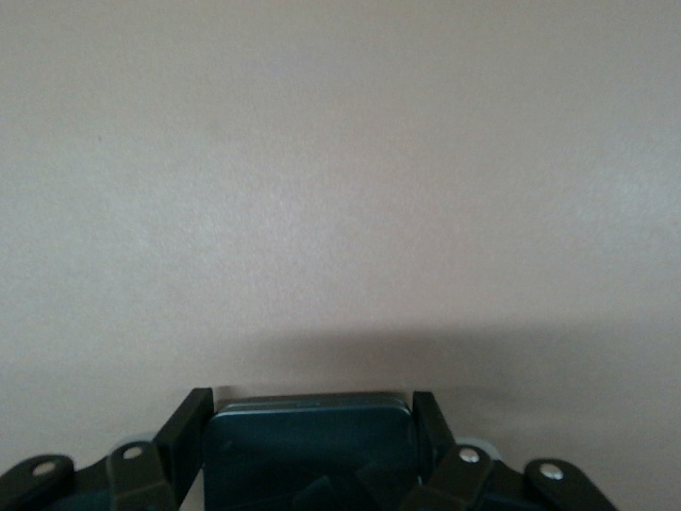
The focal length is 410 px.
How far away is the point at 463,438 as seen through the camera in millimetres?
153

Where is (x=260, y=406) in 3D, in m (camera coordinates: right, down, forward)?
(-0.028, 0.051, 0.140)

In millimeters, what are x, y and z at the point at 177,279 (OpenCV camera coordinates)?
(-67, 9, 165)

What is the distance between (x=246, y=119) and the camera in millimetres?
170

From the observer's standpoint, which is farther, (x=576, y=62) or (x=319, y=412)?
(x=576, y=62)

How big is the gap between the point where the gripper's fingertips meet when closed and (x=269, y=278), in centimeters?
5.5

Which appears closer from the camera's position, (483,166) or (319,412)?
(319,412)

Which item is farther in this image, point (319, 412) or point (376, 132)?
point (376, 132)

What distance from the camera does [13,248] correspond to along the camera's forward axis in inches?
6.59

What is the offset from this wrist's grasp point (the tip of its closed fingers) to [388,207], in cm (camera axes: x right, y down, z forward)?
(2.9, -8.0, 0.2)

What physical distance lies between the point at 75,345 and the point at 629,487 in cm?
22.2

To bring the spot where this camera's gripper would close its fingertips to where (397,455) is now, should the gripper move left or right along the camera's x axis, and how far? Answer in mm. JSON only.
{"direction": "right", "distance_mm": 29}

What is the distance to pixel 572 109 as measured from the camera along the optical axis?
6.62 inches

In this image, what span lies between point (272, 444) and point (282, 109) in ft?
0.42

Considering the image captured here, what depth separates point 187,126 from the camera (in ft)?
0.56

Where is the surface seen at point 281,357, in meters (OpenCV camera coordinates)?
(-0.024, 0.039, 0.162)

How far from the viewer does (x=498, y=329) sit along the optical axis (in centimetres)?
16.1

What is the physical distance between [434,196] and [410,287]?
3.8 cm

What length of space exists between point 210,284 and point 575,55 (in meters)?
0.18

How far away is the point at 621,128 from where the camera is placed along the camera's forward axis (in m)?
0.17

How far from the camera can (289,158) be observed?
16.9 cm

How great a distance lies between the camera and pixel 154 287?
0.541 ft

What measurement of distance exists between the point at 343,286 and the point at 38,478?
0.349 feet

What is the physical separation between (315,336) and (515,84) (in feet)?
0.43
